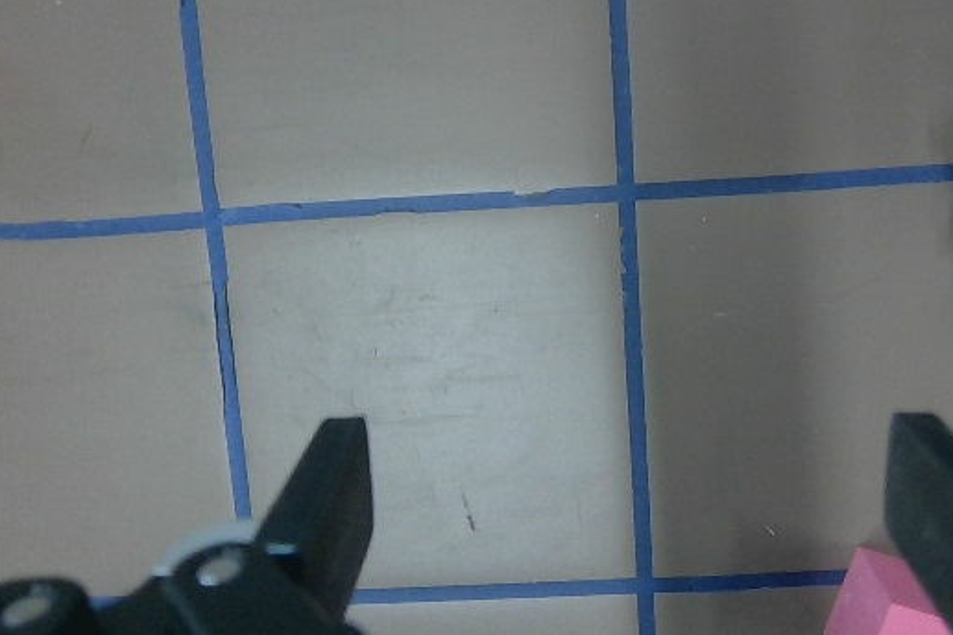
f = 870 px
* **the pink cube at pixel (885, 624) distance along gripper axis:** 10in
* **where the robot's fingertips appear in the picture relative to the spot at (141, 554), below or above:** above
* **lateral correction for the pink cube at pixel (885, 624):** right
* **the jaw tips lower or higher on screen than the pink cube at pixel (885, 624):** higher
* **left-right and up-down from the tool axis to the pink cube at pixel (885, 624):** right by 6in and down by 9in
